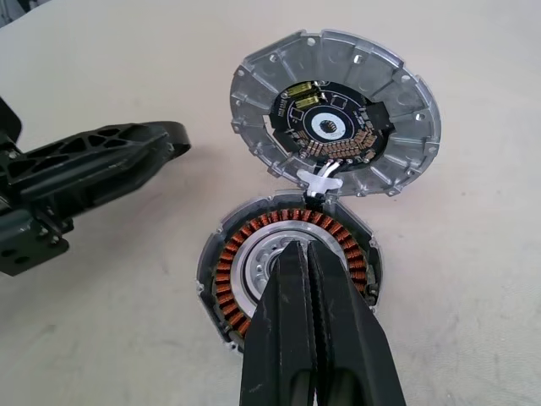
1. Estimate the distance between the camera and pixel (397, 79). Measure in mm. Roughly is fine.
114 mm.
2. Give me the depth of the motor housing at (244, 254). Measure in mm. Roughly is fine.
166 mm.
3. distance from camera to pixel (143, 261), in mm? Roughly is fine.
202 mm.
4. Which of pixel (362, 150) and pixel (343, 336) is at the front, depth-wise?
Pixel (343, 336).
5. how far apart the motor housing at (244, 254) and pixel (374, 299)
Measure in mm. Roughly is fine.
65 mm.
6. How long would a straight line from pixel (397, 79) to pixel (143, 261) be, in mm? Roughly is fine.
169 mm.
